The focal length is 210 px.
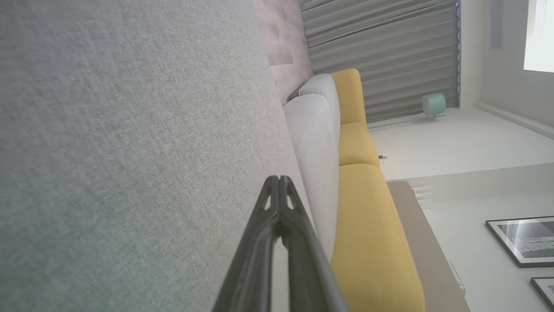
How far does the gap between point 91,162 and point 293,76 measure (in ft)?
7.168

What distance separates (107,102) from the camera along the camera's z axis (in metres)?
0.106

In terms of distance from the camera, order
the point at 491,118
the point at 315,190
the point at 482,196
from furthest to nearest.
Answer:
the point at 491,118 → the point at 482,196 → the point at 315,190

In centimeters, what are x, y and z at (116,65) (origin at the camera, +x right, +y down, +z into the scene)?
(-8.7, -5.4, 11.2)

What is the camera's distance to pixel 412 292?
739 millimetres

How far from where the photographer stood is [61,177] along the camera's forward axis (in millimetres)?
87

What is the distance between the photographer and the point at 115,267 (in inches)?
4.00

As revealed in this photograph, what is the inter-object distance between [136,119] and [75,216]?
0.188 ft

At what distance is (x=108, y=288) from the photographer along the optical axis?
9.8 centimetres

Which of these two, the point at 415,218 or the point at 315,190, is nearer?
the point at 315,190

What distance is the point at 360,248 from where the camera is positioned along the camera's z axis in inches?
36.73

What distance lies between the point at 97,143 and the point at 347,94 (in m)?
2.858

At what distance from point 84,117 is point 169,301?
0.111m

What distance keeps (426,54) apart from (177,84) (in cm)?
381.3

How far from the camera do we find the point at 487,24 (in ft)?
8.311

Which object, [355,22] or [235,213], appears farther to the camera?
[355,22]

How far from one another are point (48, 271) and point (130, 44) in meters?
0.121

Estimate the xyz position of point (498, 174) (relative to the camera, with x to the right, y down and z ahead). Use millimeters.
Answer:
(1781, 82, 1615)

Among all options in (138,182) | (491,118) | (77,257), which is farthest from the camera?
(491,118)

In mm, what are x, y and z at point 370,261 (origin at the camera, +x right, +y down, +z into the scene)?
(389, 398, 864)

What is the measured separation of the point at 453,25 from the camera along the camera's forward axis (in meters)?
2.676

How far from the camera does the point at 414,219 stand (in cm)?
140.6

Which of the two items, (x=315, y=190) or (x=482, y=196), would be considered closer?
(x=315, y=190)
